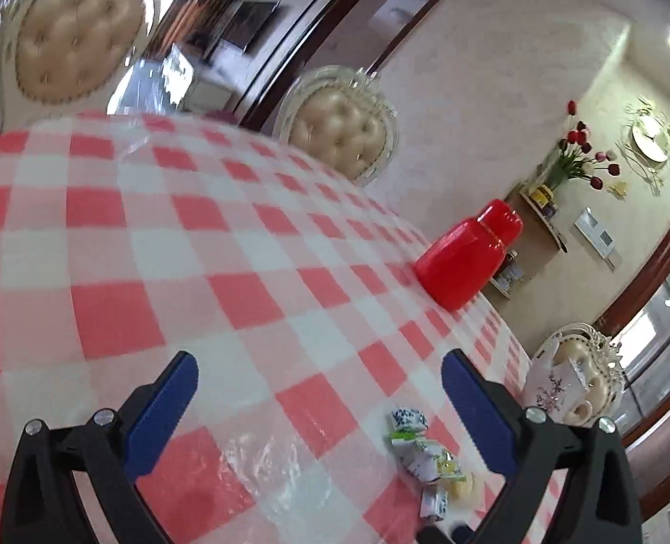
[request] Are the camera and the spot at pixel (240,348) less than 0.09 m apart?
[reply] No.
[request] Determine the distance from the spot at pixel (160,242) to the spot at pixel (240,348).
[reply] The actual distance between the spot at pixel (160,242) and the spot at pixel (240,348) is close to 0.113 m.
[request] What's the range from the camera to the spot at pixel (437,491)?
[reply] The picture puts the spot at pixel (437,491) at a depth of 0.190 m.
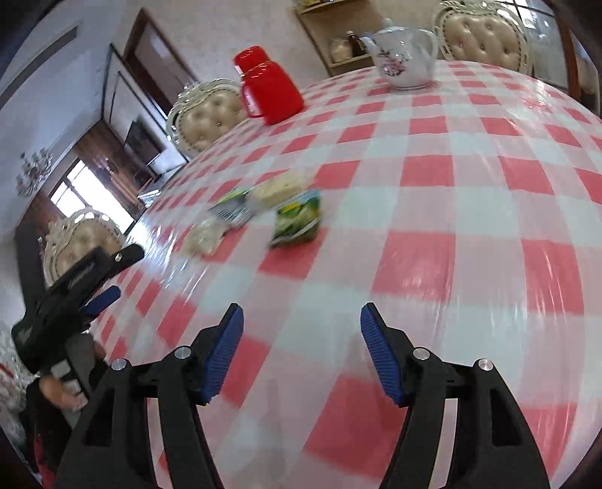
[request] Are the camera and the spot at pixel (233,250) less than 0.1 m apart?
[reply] No.
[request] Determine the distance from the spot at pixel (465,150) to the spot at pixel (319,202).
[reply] The actual distance between the spot at pixel (465,150) and the spot at pixel (319,202) is close to 0.174 m.
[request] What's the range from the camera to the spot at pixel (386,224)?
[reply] The picture puts the spot at pixel (386,224) at a depth of 0.179 m.
